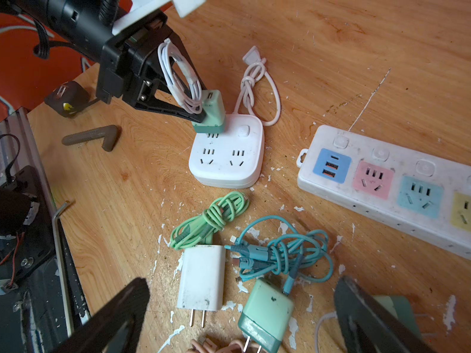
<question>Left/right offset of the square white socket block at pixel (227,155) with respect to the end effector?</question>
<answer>Left by 0.015 m</answer>
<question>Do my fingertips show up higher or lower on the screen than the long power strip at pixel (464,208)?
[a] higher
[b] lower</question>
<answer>b</answer>
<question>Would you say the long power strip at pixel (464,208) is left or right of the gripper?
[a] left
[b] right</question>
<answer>b</answer>
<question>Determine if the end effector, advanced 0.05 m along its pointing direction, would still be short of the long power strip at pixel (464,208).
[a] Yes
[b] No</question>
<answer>a</answer>
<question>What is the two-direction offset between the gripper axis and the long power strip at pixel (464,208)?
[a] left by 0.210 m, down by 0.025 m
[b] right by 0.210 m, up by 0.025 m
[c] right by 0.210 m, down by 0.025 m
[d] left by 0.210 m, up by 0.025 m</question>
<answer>c</answer>
